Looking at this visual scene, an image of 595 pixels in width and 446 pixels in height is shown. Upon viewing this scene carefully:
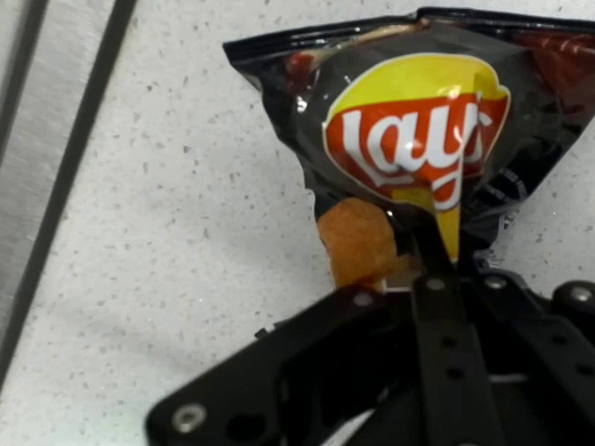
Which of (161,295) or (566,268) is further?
(161,295)

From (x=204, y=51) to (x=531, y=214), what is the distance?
14.8 centimetres

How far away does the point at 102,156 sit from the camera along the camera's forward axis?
0.728 feet

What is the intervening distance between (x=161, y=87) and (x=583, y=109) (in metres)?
0.15

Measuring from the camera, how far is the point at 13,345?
0.26 metres

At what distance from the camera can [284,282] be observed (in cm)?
23.5

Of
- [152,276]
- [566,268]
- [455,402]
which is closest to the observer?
[455,402]

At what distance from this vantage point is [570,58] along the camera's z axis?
0.449ft

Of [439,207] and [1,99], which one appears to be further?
[1,99]

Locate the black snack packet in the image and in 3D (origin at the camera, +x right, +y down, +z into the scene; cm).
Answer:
(421, 125), at (3.1, -2.5, 12.9)

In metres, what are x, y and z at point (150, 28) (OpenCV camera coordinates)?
(-0.055, -0.074, 0.200)

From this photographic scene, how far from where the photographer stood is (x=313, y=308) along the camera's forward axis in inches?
4.58

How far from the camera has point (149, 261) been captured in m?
0.24

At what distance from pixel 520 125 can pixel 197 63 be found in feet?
0.41

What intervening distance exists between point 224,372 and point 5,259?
0.18m

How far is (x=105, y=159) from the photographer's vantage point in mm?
222

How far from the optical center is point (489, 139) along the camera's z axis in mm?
137

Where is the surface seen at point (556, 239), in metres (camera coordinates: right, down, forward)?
(0.111, 0.007, 0.214)
